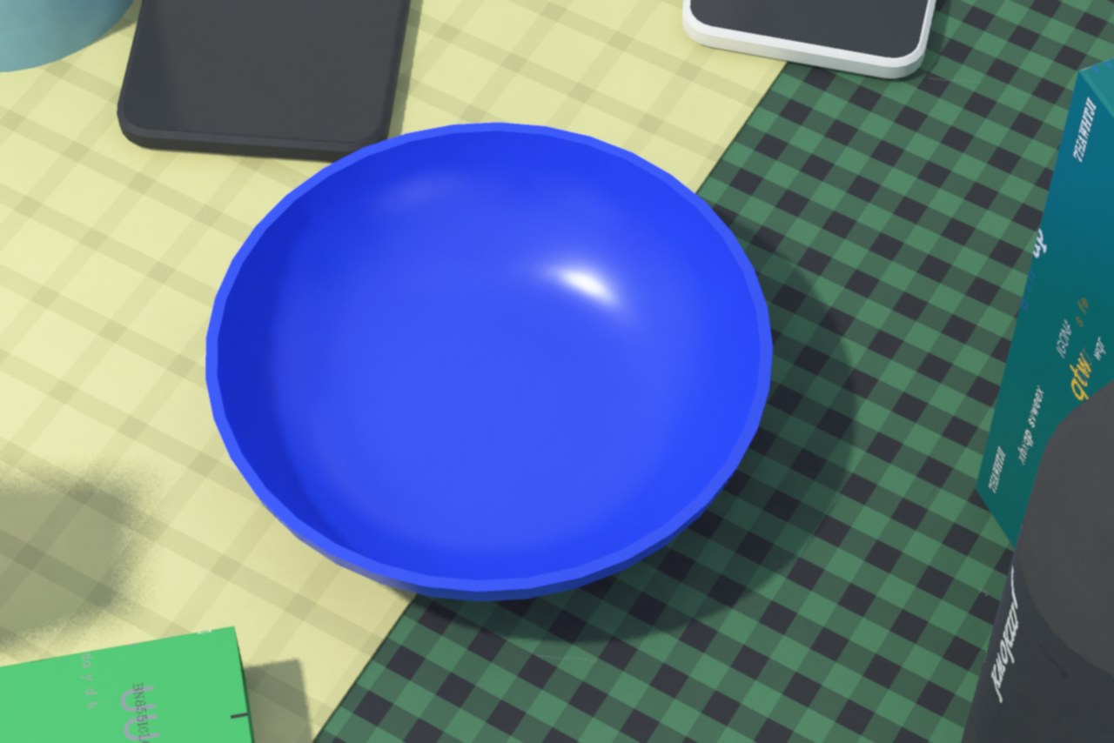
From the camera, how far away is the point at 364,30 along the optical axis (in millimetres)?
761

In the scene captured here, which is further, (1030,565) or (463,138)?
(463,138)

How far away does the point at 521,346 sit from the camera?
2.311 feet

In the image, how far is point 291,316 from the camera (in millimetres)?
695

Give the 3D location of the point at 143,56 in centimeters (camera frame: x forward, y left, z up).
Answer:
(75.6, 11.9, 9.1)

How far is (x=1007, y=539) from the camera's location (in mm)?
677

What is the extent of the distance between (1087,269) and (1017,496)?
100 millimetres

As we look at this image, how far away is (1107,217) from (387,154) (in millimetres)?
217

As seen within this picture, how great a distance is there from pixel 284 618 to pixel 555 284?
0.120 m

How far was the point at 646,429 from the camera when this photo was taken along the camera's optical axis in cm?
68.8

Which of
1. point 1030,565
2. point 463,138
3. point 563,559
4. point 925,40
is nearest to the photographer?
point 1030,565

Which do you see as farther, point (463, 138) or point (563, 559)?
point (463, 138)

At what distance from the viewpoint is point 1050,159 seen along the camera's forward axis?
0.746m

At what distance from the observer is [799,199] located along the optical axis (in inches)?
29.06

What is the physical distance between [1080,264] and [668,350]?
147 mm

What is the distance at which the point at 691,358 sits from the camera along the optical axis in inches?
27.19

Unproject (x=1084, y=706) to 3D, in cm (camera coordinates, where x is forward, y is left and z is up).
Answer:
(54.2, -10.9, -6.9)

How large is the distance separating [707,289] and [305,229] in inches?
4.23

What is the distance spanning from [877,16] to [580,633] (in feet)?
0.708

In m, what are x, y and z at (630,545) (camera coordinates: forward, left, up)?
(0.631, -0.018, -0.042)

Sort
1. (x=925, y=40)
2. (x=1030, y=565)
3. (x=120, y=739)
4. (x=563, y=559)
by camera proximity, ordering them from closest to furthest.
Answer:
(x=1030, y=565) → (x=120, y=739) → (x=563, y=559) → (x=925, y=40)

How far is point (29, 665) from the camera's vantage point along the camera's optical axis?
2.059 feet

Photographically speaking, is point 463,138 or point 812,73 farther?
point 812,73
